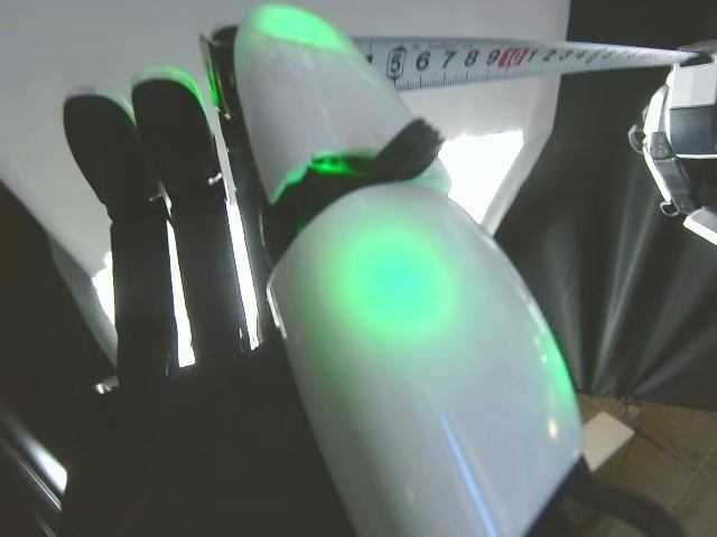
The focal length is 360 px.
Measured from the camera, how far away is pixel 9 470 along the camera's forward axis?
1.184 feet
